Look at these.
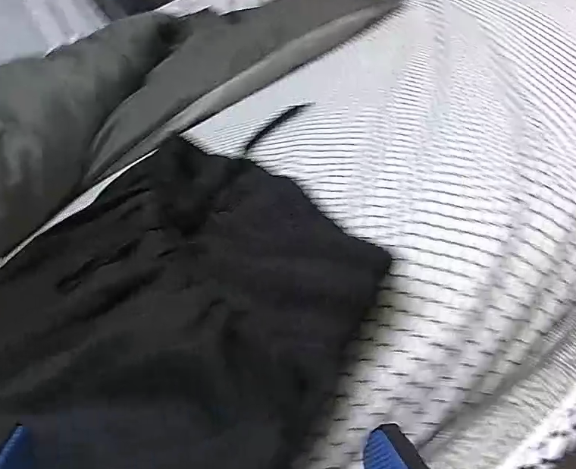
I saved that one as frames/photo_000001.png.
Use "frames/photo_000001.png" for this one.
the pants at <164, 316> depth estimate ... 25.4 centimetres
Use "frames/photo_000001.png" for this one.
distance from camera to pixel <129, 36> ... 76.0 centimetres
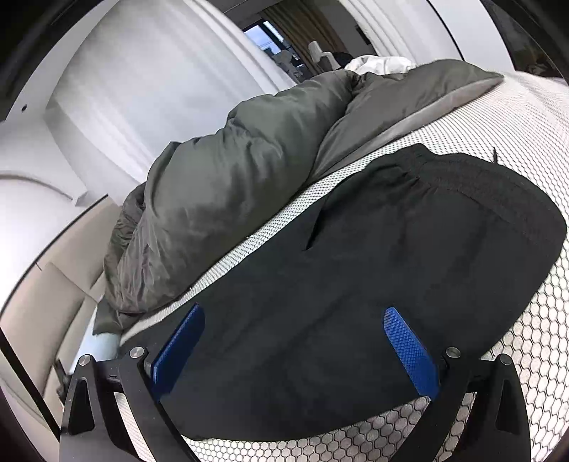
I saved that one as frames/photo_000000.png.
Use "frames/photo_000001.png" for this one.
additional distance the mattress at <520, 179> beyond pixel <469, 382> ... 5.0 centimetres
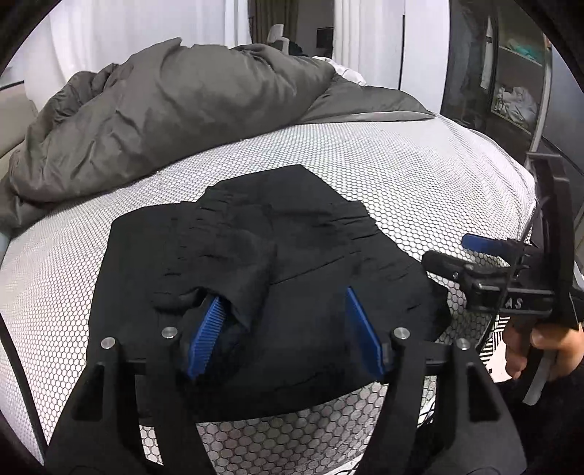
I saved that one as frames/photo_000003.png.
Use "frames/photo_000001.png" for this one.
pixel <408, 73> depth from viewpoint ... 44.4 centimetres
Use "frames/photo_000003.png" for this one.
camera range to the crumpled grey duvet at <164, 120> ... 36.7 centimetres
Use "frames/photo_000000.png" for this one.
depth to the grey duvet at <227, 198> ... 41.9 centimetres
